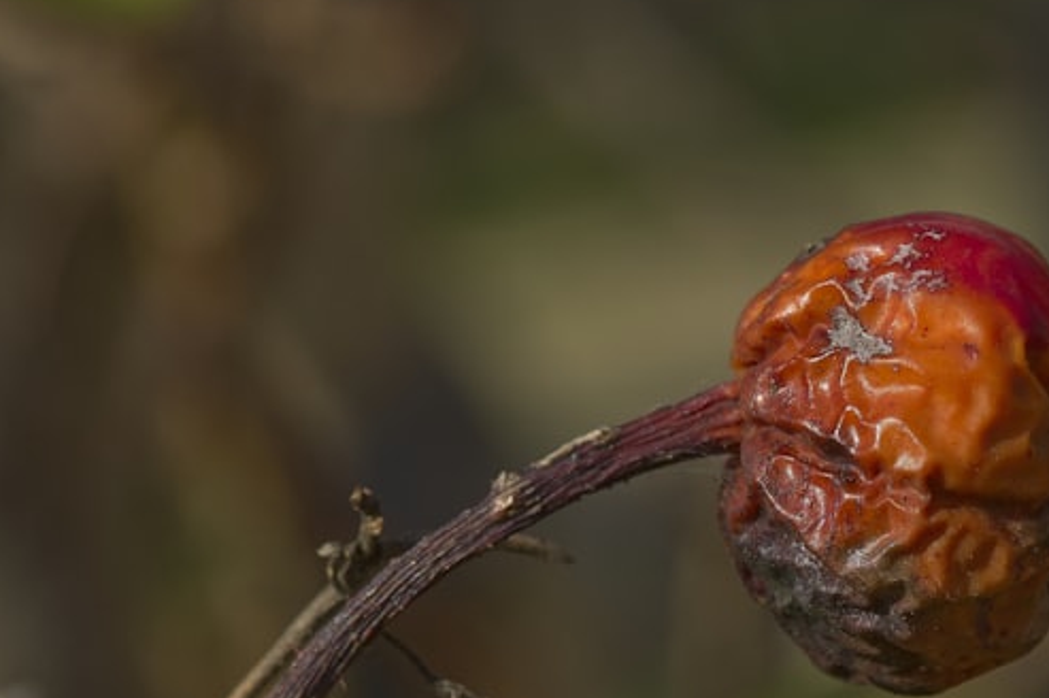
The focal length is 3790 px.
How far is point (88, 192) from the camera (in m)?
0.225
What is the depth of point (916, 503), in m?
0.113
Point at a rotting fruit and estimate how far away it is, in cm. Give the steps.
Position in the image: (905, 452)
Edges: (896, 690), (918, 213)
Size in pixels = √((918 − 896)² + (690 − 213)²) = 478 px
True size ≈ 1.4 cm
Depth = focal length × true size / size in pixels = 3790 × 1.4 / 478 = 11.1 cm
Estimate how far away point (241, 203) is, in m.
0.229
